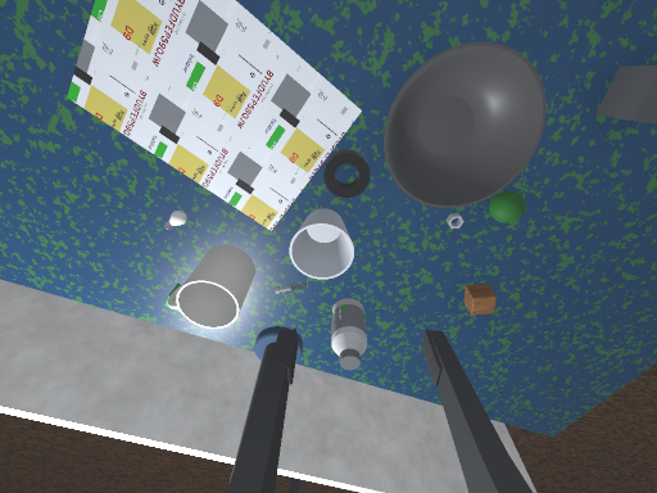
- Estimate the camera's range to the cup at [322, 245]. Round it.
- 46 cm.
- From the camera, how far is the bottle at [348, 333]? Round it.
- 45 cm.
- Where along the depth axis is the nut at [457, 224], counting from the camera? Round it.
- 44 cm.
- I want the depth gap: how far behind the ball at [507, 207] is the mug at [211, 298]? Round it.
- 9 cm.
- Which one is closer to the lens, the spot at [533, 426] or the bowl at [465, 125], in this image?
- The bowl at [465, 125].
